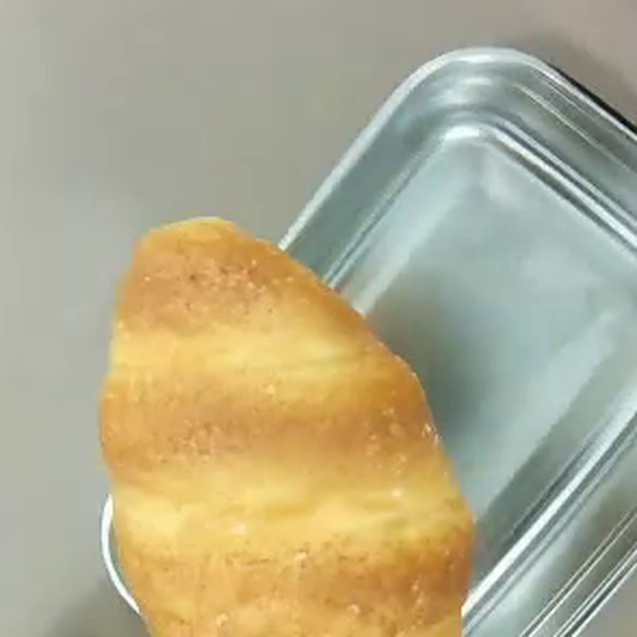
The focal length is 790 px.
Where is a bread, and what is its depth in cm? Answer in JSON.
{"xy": [278, 544], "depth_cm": 9.4}
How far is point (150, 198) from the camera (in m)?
0.25
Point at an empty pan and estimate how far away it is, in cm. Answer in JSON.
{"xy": [588, 319], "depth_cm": 23.6}
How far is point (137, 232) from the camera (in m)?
0.25
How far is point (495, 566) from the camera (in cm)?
25.1
